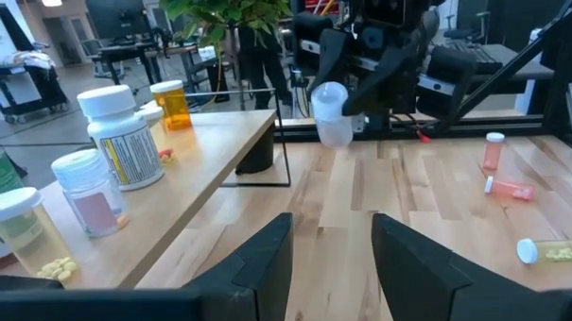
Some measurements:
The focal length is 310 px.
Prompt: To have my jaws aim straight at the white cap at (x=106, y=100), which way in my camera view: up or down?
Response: Up.

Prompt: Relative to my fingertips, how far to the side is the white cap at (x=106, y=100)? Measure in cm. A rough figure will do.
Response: Left by 18 centimetres.

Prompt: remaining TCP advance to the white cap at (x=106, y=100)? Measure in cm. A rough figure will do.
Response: 17 centimetres.

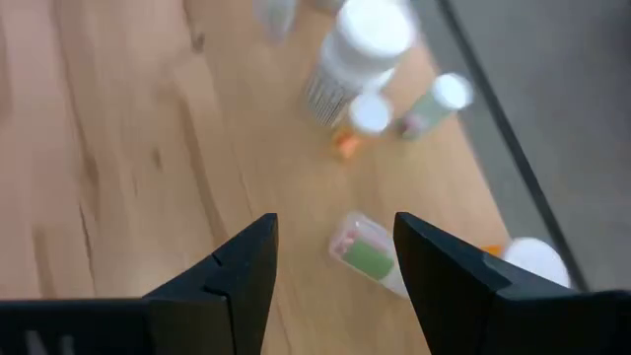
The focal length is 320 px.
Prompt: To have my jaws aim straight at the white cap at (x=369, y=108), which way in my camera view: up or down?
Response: Up.

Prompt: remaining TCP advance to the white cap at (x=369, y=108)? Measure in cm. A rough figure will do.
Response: 10 centimetres.

